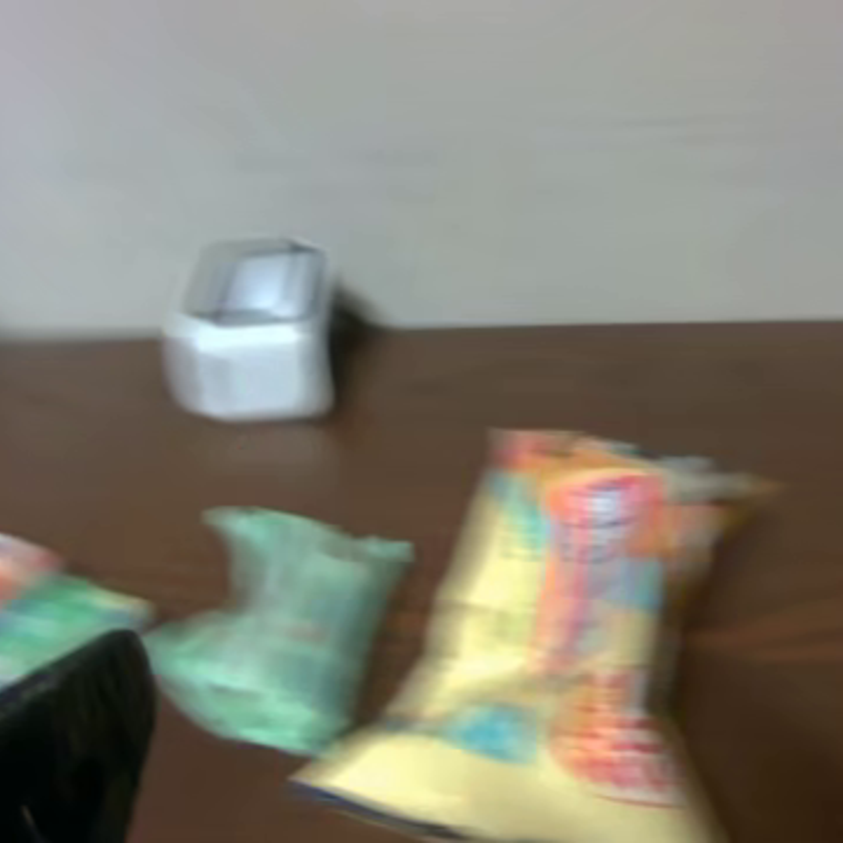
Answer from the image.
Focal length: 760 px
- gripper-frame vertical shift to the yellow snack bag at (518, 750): down by 110 mm
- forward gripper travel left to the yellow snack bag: 90 mm
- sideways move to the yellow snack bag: left by 4 mm
